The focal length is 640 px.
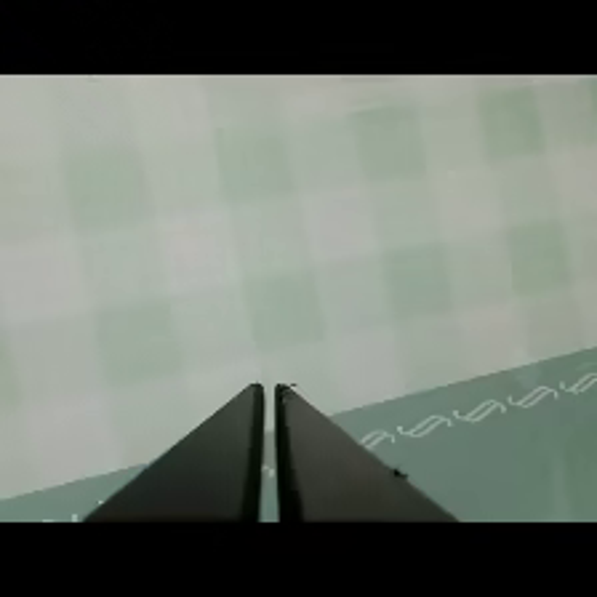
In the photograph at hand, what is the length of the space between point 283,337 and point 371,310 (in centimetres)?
5.1

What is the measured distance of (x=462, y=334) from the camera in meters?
0.36

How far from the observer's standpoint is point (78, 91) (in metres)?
0.32

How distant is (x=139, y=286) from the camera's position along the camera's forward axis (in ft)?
1.05

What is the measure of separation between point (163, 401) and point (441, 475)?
0.512 feet

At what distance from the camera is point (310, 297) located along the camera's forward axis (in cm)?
34.0

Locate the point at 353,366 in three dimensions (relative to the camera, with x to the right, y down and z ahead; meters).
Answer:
(0.040, 0.031, 0.344)

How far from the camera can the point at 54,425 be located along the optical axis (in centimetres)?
30.8

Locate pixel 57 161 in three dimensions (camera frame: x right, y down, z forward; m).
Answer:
(-0.109, -0.073, 0.315)

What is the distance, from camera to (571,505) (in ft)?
1.20

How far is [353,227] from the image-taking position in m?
0.35

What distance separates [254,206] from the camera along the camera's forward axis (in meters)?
0.34

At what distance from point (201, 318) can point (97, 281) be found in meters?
0.05

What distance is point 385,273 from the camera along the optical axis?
35.1 cm

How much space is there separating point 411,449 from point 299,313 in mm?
97

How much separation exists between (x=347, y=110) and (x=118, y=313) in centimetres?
16.5

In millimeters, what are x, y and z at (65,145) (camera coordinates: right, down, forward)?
(-105, -81, 317)

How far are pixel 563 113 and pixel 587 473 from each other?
0.21 metres
